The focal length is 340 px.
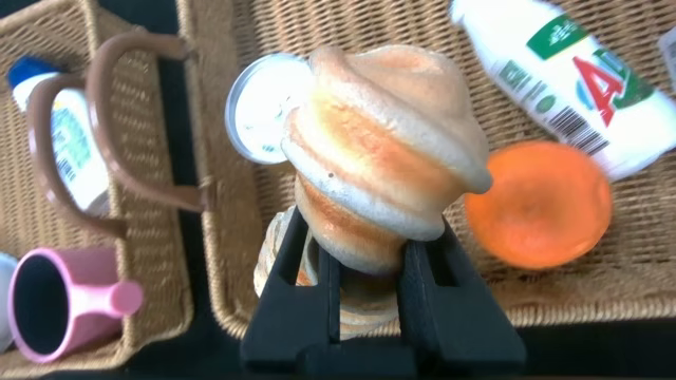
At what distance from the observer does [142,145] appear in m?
0.293

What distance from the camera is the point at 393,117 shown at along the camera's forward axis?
0.074 metres

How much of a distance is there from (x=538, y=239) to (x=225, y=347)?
0.254m

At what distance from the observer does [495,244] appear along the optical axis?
7.17 inches

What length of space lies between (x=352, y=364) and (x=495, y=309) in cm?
3.5

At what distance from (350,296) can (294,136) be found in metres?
0.052

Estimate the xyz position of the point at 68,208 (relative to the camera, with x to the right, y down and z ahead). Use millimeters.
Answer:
(-159, 9, 202)

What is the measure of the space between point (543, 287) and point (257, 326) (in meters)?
0.198

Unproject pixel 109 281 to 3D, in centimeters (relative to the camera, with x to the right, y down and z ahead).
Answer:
(-18.4, 7.1, 27.6)

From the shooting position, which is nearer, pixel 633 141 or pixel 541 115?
pixel 633 141

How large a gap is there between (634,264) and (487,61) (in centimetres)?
15.6

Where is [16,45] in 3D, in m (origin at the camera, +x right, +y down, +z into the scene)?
(-0.301, -0.140, 0.321)

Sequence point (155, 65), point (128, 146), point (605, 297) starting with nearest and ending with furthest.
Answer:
point (605, 297) → point (128, 146) → point (155, 65)

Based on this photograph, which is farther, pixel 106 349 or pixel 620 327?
pixel 106 349

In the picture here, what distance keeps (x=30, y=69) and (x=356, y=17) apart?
1.041 ft

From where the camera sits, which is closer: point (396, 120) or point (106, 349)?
point (396, 120)

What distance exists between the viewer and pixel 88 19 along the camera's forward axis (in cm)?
26.5

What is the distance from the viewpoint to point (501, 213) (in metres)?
0.174

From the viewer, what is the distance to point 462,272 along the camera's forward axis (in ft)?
0.279

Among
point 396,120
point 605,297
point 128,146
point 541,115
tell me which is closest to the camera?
point 396,120

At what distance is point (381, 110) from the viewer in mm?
74

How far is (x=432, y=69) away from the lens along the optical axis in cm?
8.2

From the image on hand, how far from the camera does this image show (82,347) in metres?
0.267
